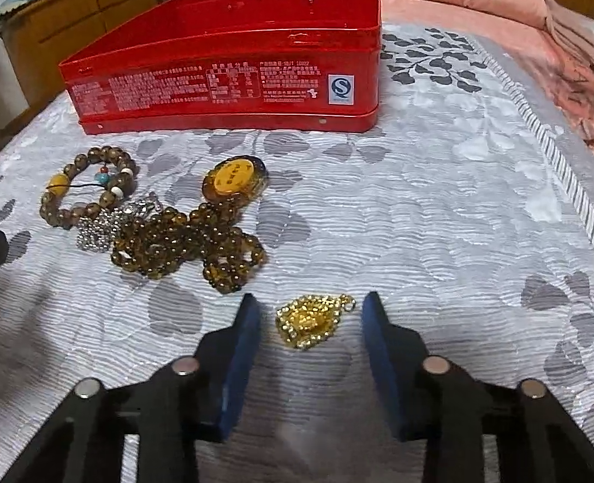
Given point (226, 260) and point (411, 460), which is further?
point (226, 260)

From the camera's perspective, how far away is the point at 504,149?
182mm

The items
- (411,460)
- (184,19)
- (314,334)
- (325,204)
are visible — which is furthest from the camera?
(184,19)

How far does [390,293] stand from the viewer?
12.9cm

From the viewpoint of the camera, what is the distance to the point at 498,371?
0.101m

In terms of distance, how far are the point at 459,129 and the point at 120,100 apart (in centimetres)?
24.1

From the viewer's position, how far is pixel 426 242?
143 mm

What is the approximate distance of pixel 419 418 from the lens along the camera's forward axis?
6.4 cm

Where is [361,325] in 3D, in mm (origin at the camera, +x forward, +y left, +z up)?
(118, -23, -31)

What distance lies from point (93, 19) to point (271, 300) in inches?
68.58

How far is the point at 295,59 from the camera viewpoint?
0.557 feet

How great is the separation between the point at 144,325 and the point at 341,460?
92mm

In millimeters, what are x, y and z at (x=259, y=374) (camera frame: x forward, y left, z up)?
(112, 13, -47)

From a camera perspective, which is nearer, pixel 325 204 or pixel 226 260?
pixel 226 260

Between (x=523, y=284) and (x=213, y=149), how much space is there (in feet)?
0.611

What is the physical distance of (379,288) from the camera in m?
0.131

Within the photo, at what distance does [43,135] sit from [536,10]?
1.068 metres

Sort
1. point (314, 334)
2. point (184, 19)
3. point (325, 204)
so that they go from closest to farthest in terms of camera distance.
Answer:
point (314, 334) → point (325, 204) → point (184, 19)

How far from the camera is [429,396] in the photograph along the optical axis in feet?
0.227

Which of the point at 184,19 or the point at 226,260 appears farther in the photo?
the point at 184,19

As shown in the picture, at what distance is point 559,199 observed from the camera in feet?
0.493

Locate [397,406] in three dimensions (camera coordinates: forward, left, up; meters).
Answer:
(0.068, -0.023, -0.038)

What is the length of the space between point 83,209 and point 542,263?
24.4 centimetres
